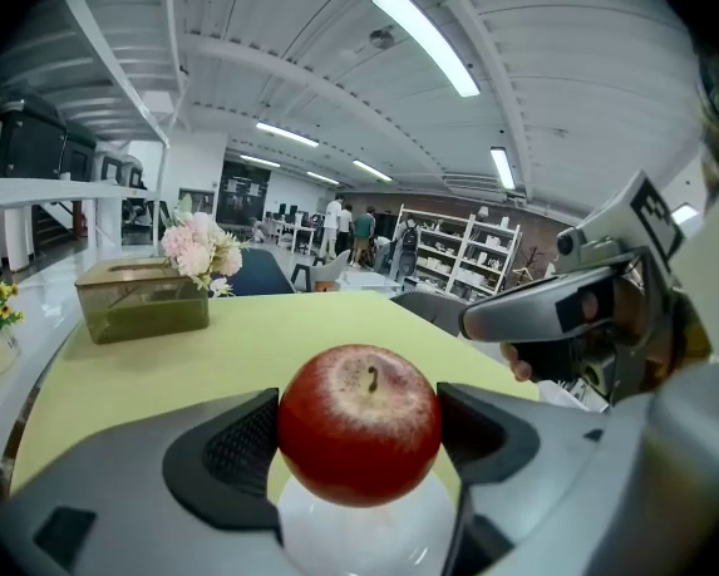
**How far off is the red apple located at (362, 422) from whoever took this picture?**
0.05 m

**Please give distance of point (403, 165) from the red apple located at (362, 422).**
4.99 m

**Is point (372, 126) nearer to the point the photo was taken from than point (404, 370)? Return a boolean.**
false

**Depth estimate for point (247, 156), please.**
4.24 m

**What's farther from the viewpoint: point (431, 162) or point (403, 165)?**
point (403, 165)

